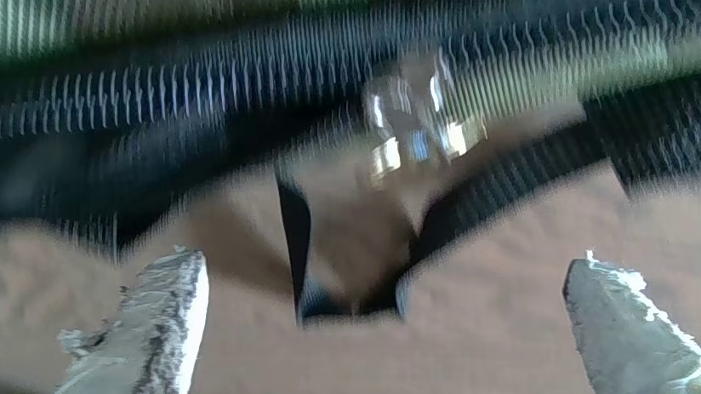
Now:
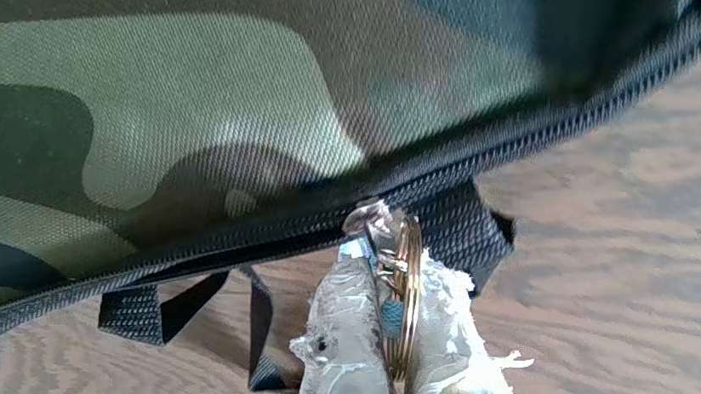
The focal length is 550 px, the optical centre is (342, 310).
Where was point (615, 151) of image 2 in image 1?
out of view
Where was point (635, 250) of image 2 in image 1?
out of view
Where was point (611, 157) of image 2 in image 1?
out of view
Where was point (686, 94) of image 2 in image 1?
out of view
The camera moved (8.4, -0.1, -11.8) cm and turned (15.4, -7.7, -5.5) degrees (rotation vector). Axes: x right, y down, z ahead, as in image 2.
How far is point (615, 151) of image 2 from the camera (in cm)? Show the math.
Same point in image 1: out of view, so can't triangulate
Depth ~ 27.7 cm
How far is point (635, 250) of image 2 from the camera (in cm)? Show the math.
Same point in image 1: out of view, so can't triangulate
Depth ~ 29.2 cm
